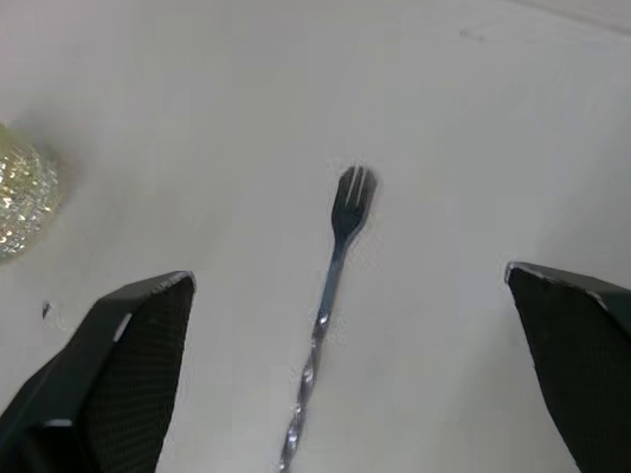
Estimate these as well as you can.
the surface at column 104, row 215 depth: 23cm.
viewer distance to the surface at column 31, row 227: 23cm.
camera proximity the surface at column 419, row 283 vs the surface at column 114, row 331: The surface at column 114, row 331.
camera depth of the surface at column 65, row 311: 21cm.
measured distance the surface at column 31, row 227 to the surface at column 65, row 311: 5cm.
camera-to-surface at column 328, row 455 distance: 16cm.
